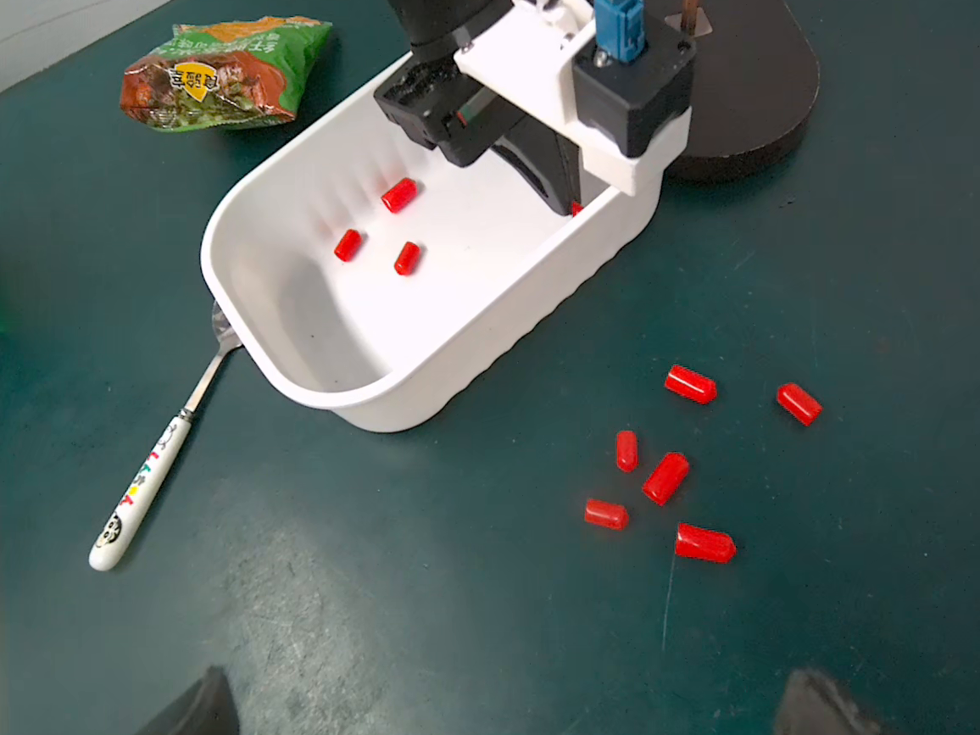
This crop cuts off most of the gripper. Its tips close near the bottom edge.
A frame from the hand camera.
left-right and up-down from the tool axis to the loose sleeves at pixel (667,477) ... right: 8.0 centimeters, then down: 6.7 centimeters
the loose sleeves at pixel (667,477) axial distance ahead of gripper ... 16.4 centimeters
